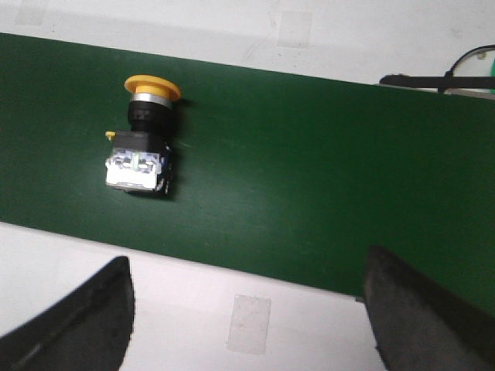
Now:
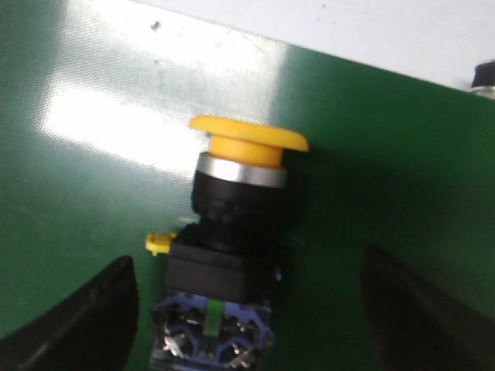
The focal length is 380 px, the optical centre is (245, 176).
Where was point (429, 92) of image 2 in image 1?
[344, 87]
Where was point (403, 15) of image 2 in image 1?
[341, 67]
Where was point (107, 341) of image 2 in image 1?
on the gripper
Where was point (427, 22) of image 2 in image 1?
[355, 69]
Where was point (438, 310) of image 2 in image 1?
on the gripper
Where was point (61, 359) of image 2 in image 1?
on the gripper
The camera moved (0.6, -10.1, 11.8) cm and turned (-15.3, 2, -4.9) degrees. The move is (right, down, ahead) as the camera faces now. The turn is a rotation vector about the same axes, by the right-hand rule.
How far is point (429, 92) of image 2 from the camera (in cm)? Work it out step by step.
In image 1: (344, 87)
Lens distortion: small
Corrected for the turn = (344, 87) rotated by (15.3, -2, 4.9) degrees = (352, -19)
Disparity in y = -19 − 92 = -111 px
Pixels from centre = -19 − 176 = -195 px
Depth = (focal length × move down − pixels from centre × move ahead) ÷ disparity = (380 × (-10.1) − (-195) × 11.8) ÷ (-111) = (-3838 − (-2301)) ÷ (-111) = -1537 ÷ (-111) = 13.8 cm
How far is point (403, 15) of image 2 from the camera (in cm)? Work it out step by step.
In image 1: (341, 67)
Lens distortion: small
Corrected for the turn = (341, 67) rotated by (15.3, -2, 4.9) degrees = (352, -44)
Disparity in y = -44 − 15 = -59 px
Pixels from centre = -44 − 176 = -220 px
Depth = (focal length × move down − pixels from centre × move ahead) ÷ disparity = (380 × (-10.1) − (-220) × 11.8) ÷ (-59) = (-3838 − (-2596)) ÷ (-59) = -1242 ÷ (-59) = 21.1 cm
